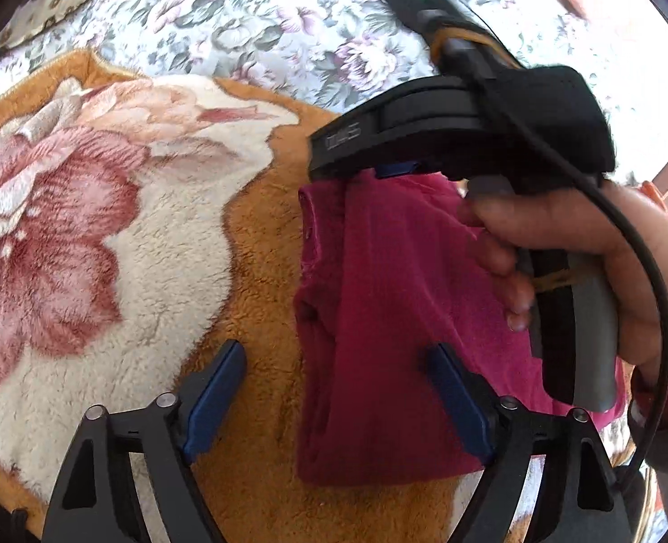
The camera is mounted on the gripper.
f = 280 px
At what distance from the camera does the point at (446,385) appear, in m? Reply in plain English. Relative to the camera, the point at (446,385) sits at a depth of 0.089 m.
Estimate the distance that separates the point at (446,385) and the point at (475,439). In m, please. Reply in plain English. The real-world distance between the point at (446,385) and the point at (475,439) is approximately 0.029 m.
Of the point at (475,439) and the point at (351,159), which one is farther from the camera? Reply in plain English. Between the point at (351,159) and the point at (475,439), the more distant from the lens is the point at (351,159).
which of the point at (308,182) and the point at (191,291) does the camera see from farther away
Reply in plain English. Measured from the camera, the farther of the point at (308,182) and the point at (191,291) is the point at (308,182).
